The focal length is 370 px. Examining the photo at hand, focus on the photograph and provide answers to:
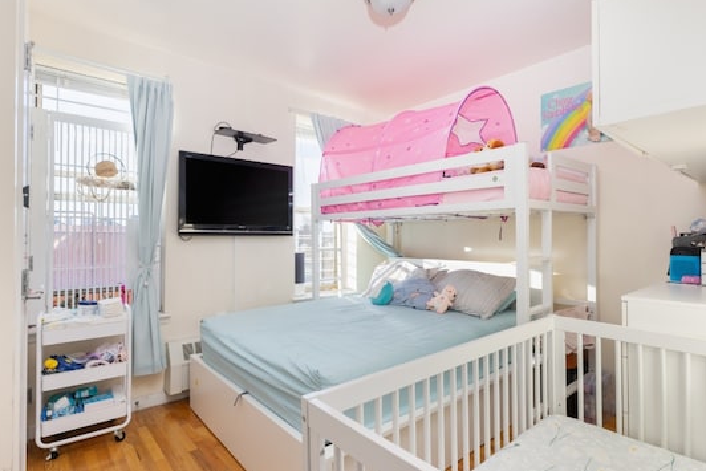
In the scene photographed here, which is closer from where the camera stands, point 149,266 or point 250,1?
point 250,1

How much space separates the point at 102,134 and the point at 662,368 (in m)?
3.25

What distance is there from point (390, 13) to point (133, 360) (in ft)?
8.76

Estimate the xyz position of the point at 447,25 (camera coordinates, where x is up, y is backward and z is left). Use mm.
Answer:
(1316, -2316, -595)

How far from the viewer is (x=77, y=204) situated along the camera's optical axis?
2.37 metres

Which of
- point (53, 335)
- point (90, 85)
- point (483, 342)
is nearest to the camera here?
point (483, 342)

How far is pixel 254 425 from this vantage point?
1765mm

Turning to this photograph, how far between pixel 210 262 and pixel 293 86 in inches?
66.8

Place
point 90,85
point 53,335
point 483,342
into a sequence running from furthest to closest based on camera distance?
point 90,85 → point 53,335 → point 483,342

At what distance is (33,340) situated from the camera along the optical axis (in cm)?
223

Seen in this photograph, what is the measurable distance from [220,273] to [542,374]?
7.57ft

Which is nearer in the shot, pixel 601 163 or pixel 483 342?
pixel 483 342

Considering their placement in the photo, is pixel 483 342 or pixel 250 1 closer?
pixel 483 342

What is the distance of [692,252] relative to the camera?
174cm

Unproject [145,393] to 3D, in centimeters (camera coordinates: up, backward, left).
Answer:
(-110, -259, 145)

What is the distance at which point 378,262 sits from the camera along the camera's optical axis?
3.99m

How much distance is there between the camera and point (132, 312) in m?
2.43

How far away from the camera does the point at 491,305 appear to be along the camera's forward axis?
2421mm

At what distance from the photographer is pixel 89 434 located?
2.03 m

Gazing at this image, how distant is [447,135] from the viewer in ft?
7.28

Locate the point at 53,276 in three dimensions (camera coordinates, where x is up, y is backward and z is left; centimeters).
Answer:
(-25, -229, 186)

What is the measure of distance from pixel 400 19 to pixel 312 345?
196 cm

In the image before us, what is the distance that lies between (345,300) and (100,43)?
2.48 metres
